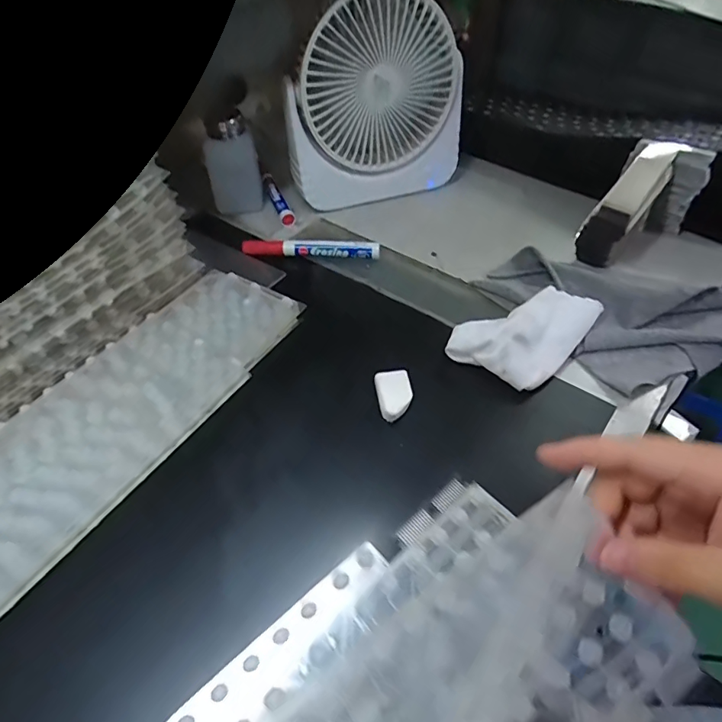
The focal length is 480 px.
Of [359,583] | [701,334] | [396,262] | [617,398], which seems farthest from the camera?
[396,262]

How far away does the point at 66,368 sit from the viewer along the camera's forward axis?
386 millimetres

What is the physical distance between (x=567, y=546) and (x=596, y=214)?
32.9 centimetres

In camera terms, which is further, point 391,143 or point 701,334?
point 391,143

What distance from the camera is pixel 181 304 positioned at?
1.429 ft

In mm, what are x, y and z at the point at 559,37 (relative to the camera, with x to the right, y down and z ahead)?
(260, -423, 632)

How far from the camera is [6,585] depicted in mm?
279

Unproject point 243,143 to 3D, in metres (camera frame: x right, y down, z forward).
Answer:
(-0.128, -0.238, 0.528)

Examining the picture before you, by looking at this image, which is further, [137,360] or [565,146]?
[565,146]

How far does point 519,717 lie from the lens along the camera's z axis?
0.734 ft

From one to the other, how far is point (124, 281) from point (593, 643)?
0.402 metres

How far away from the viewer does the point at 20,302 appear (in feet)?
1.102

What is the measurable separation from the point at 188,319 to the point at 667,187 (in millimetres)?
485

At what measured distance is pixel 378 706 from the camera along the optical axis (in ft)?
0.749

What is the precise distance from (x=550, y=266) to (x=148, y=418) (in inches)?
14.67

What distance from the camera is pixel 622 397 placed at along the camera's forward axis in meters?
0.367

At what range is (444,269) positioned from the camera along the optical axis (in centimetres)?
48.8

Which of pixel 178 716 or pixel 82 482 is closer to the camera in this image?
pixel 178 716

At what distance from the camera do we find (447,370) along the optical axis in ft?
1.276

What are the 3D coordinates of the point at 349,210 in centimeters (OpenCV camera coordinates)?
(-1.4, -17.7, 56.8)

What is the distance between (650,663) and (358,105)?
1.666ft

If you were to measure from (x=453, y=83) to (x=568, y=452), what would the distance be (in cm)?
42.9

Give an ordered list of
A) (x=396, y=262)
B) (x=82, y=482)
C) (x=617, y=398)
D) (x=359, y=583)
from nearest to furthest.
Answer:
(x=359, y=583)
(x=82, y=482)
(x=617, y=398)
(x=396, y=262)
